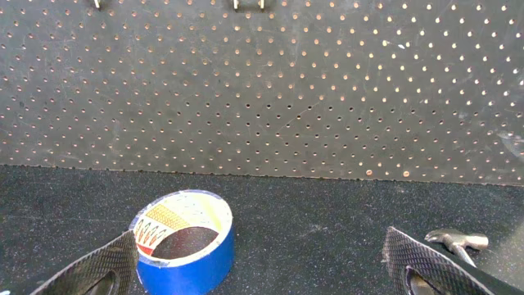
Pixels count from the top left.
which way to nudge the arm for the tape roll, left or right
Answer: left
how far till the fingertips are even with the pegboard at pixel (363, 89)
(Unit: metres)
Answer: 0.241
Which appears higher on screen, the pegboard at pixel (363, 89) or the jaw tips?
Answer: the pegboard at pixel (363, 89)
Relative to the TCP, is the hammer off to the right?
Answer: yes
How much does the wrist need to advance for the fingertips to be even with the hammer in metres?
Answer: 0.126
